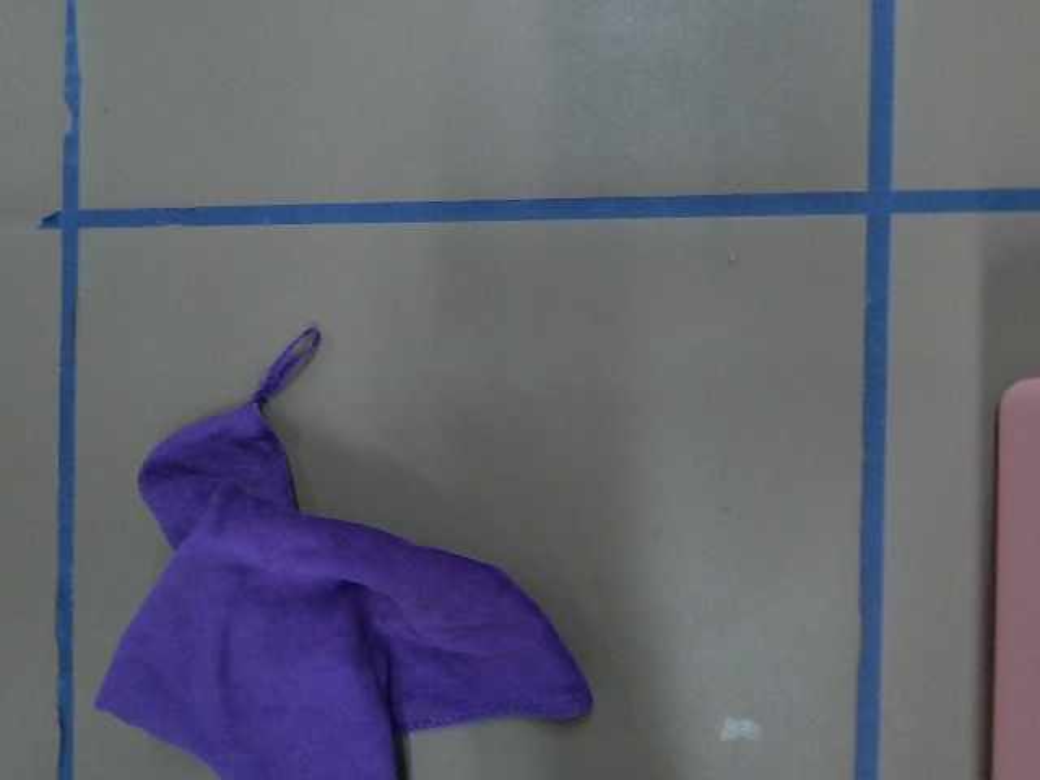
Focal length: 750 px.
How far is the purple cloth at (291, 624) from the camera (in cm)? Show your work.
True size ~ 18.7 cm
Edge pixels: (152, 450), (394, 751)
Size in the image = sqrt((394 - 152)**2 + (751 - 450)**2) = 386 px
Distance from the camera = focal length * true size / size in the image = 750 * 18.7 / 386 = 36.3 cm
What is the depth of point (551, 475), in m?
0.357
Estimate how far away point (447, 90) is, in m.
0.362
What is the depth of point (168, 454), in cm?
37.6
